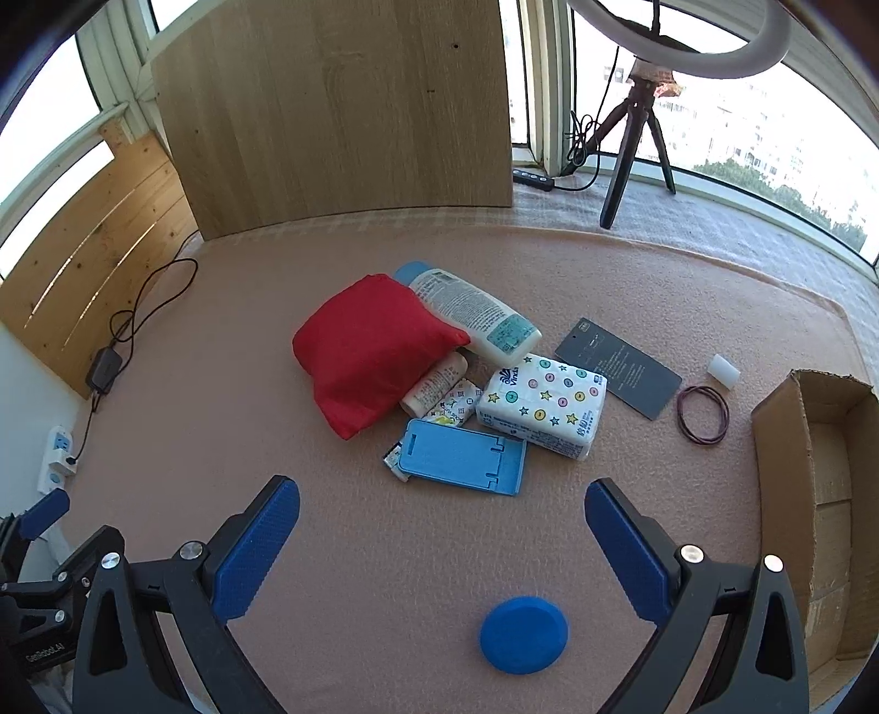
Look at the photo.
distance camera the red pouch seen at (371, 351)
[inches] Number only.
8.4

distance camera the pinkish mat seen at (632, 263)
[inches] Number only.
11.4

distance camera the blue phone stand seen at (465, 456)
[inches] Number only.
8.2

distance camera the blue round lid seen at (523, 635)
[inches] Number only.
5.7

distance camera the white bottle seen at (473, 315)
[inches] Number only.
9.0

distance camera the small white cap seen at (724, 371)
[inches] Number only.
8.1

